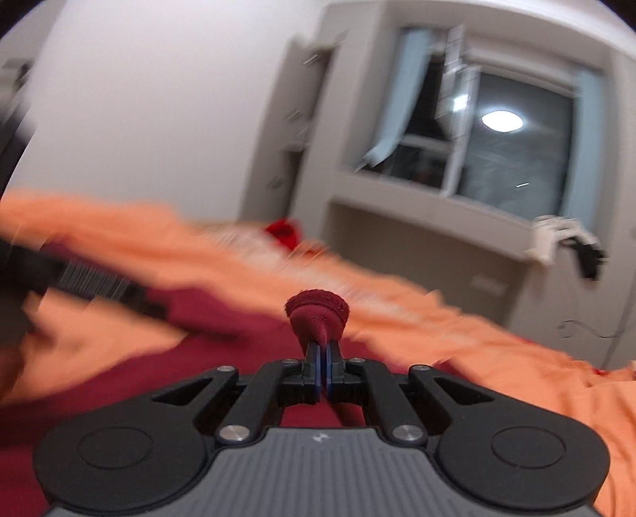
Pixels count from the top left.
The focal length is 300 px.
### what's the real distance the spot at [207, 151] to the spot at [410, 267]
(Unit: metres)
1.73

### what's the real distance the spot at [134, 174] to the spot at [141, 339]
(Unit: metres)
1.58

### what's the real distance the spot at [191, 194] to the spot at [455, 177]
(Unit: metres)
2.04

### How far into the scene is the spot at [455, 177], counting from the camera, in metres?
2.18

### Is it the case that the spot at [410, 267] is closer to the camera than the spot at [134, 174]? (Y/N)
N.

